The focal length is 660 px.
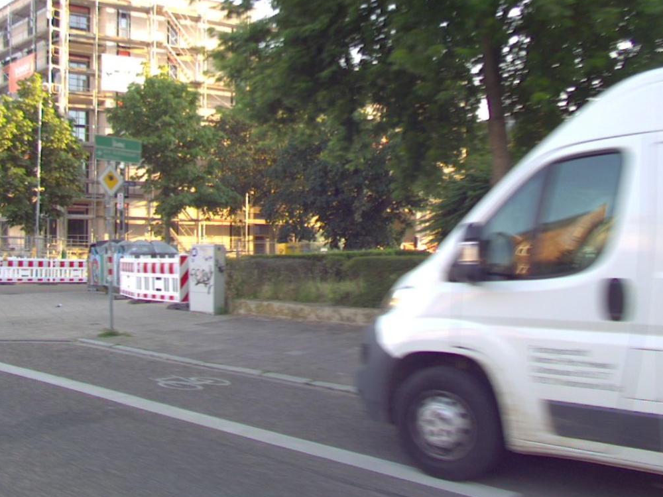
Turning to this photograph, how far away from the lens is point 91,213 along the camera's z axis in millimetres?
38957

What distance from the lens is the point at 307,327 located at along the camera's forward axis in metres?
11.9

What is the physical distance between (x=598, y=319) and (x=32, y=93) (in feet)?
106

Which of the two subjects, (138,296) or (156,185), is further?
(156,185)

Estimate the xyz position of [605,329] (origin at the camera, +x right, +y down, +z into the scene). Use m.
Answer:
(1.42, 0.41, 3.57)

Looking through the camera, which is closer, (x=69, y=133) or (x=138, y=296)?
(x=138, y=296)

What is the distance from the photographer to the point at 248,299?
13.8m

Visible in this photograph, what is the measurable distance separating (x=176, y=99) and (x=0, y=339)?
15203 mm

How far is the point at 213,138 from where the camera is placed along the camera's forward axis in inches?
954

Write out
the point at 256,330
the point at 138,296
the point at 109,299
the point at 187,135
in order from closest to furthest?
the point at 256,330 < the point at 138,296 < the point at 109,299 < the point at 187,135

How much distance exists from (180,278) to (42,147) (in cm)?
1958

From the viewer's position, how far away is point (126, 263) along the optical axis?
671 inches

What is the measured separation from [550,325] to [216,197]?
67.2ft

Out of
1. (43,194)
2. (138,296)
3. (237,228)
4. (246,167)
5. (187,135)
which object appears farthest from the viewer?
(237,228)

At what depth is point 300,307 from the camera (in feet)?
41.8

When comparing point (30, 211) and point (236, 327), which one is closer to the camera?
point (236, 327)

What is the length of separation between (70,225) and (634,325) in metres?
44.0

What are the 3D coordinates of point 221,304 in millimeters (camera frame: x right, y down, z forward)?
(-2351, 1143, 13787)

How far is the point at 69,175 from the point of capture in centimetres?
3096

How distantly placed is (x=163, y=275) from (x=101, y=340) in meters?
4.95

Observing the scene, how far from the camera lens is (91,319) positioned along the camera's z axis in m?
12.6

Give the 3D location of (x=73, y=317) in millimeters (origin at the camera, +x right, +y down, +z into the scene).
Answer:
(-5260, 1359, 13171)

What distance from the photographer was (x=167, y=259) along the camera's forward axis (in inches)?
592
